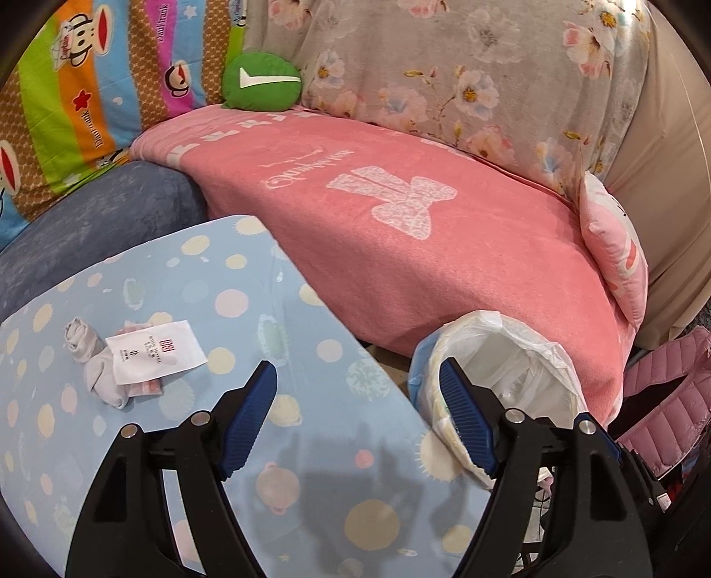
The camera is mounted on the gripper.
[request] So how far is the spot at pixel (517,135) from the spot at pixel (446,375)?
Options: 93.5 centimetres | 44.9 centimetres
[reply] 93.5 centimetres
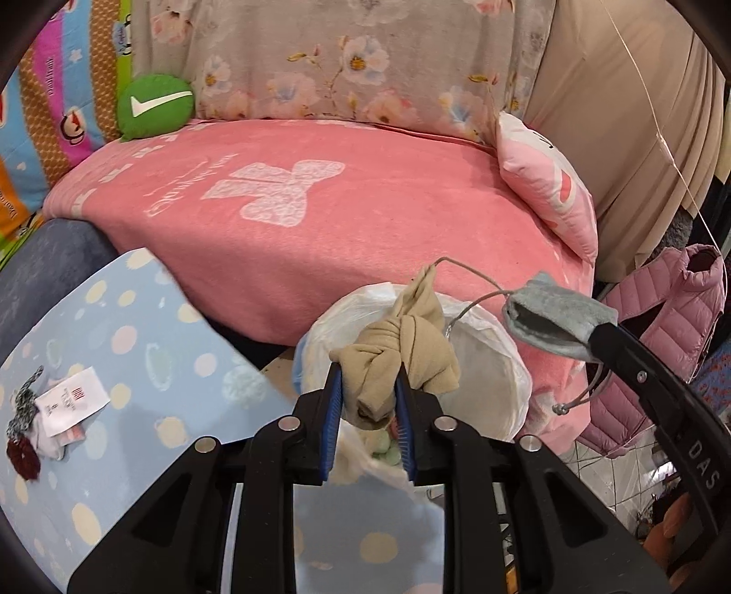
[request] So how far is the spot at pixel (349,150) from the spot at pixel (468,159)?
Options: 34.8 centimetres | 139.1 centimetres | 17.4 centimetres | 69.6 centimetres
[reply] 34.8 centimetres
